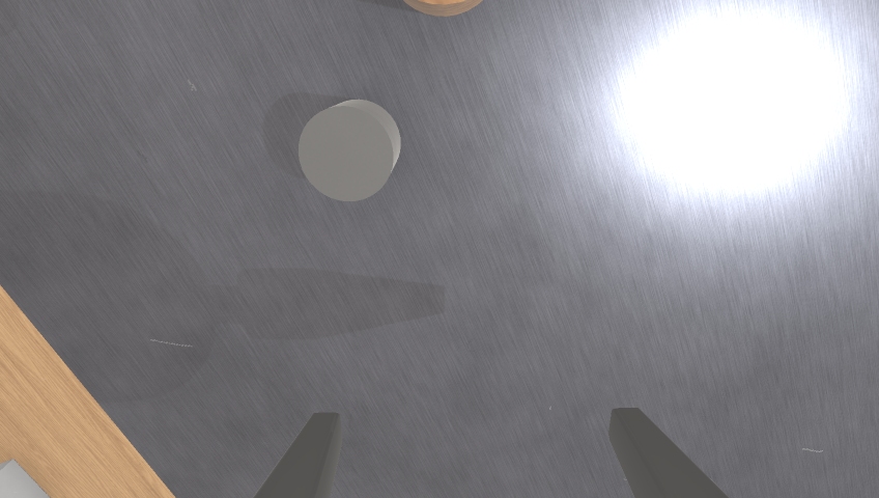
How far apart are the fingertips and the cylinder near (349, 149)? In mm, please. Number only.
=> 88
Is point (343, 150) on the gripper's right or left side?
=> left
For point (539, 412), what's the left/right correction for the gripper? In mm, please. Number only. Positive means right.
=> 36
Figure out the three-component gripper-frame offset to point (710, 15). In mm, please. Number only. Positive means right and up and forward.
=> [79, 103, 72]
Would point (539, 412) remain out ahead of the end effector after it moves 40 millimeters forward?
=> yes
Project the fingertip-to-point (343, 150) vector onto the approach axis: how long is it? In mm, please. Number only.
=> 49
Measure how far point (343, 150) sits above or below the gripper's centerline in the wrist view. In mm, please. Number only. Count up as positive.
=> 63
